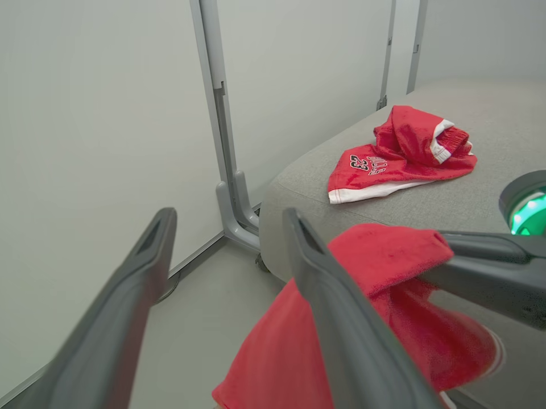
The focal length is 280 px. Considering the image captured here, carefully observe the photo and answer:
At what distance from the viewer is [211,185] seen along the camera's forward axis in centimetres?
75.2

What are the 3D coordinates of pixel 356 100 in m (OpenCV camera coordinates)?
(0.374, -0.470, 1.290)

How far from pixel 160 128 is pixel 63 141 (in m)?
0.192

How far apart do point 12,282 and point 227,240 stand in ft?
1.914

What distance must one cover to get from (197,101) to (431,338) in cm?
63.5

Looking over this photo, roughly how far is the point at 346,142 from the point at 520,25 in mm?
940

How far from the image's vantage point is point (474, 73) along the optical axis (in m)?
1.202

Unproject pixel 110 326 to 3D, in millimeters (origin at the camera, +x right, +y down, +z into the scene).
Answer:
(-36, 28, 58)

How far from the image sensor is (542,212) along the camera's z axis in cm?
15.7

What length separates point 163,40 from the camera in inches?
20.57

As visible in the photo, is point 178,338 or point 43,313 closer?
point 43,313

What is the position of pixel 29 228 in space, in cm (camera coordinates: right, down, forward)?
(-42.2, 4.3, 42.7)

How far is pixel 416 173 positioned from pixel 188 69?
19.61 inches

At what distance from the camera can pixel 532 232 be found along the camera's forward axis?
15.8 centimetres

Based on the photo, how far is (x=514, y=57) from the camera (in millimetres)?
1073

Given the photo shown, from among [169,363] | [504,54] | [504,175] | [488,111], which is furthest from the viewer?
[504,54]

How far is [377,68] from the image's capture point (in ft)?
4.423

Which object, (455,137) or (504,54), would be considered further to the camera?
(504,54)

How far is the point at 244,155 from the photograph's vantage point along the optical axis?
828 mm

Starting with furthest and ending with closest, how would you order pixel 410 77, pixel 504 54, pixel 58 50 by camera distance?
pixel 410 77, pixel 504 54, pixel 58 50

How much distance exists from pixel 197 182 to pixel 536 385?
68.2cm

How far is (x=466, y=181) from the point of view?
0.456 metres

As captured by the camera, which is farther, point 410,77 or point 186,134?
point 410,77
